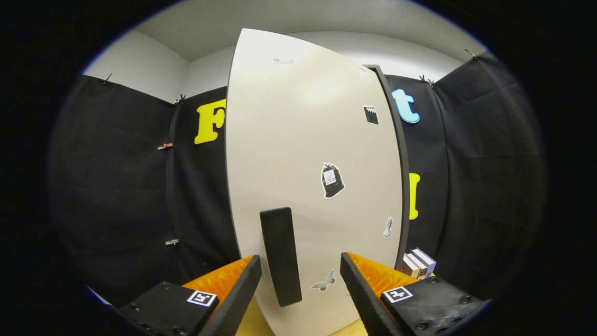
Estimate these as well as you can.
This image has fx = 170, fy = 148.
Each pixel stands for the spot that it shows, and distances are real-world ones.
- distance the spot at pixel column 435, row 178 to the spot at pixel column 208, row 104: 143 centimetres.
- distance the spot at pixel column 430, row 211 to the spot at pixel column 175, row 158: 156 centimetres.
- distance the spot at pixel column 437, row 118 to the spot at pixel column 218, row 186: 137 centimetres.
